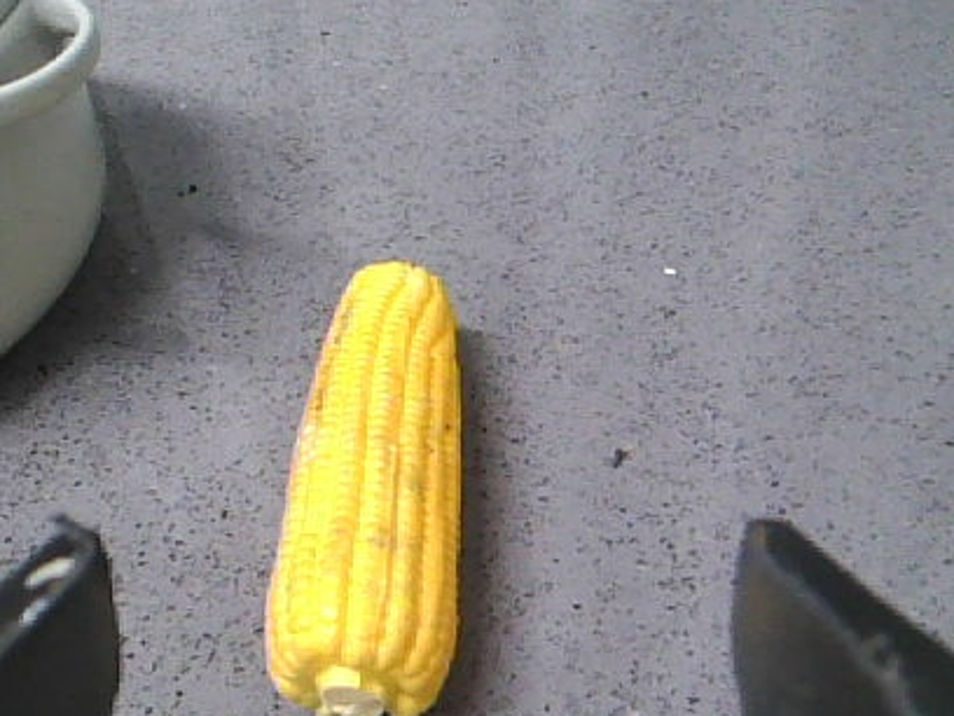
Going 10 inches along the direction the fingers point: short of the corn at (361, 607) still? (Y/N) N
If I want the fingers aimed exactly at the corn at (361, 607), how do I shift them without going forward? left 0.5 inches, down 4.0 inches
